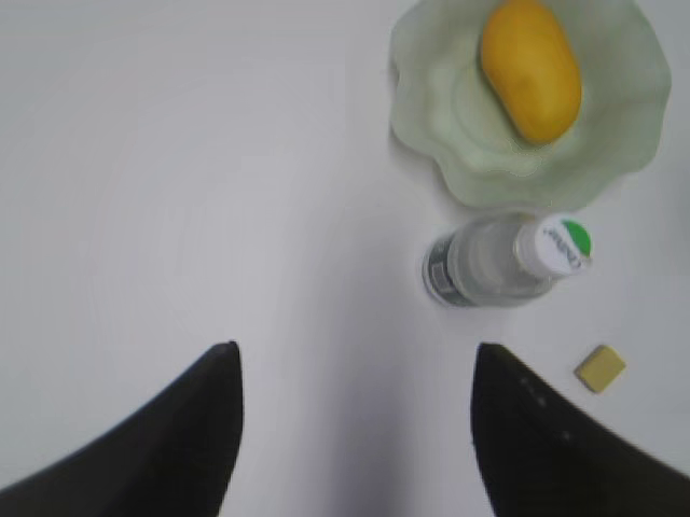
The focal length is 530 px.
<question>Figure out the distance from the fingertips to the bottle. I need it in millimetres. Use a full sentence.</question>
<answer>Distance from the claw tips to the bottle is estimated at 195 mm.</answer>
<question>Tell me the horizontal and vertical moves to align the end effector with the mango. I need it in millimetres. Use a full sentence.</question>
<answer>For a straight-on approach to the mango, shift the end effector 133 mm to the right and 55 mm up.</answer>
<question>Checking alignment with the small yellow eraser: does the arm go left or right? Use a full sentence.</question>
<answer>Measured against the claw, the small yellow eraser lies right.</answer>
<question>What's the camera depth reading for the mango in millimetres? Use a full sentence.</question>
<answer>The estimated depth of the mango from the camera is 399 mm.</answer>
<question>Along the tool's pointing axis, how far past the tip is the small yellow eraser in millimetres? Use a full sentence.</question>
<answer>The approach-axis offset between the TCP and the small yellow eraser is 247 mm.</answer>
